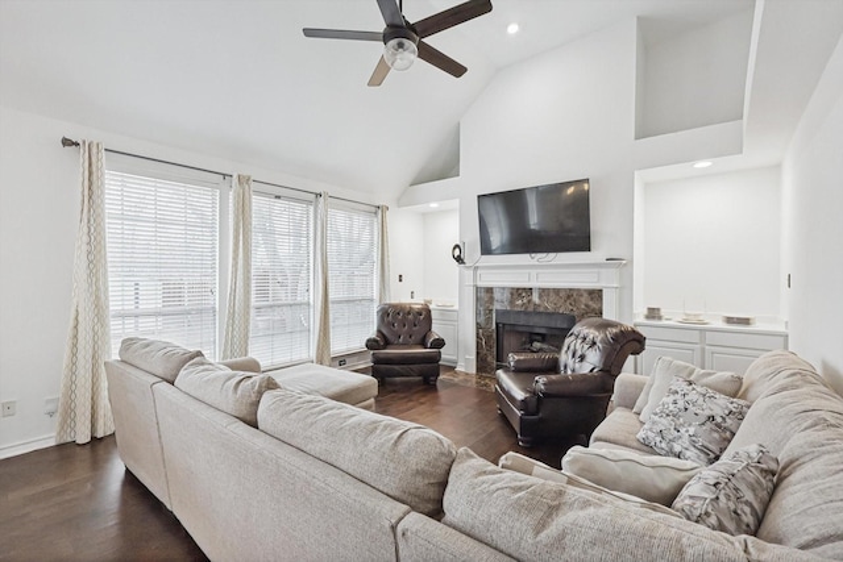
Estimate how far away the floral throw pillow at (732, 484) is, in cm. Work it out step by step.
Endpoints: (752, 444), (717, 531)
Actual span ≈ 23.3 cm
Apparent span = √((752 − 717)² + (531 − 444)²) = 94 px
Focal length ≈ 370 px
Distance from the camera = focal length × actual span ÷ apparent span = 370 × 23.3 ÷ 94 = 91.7 cm
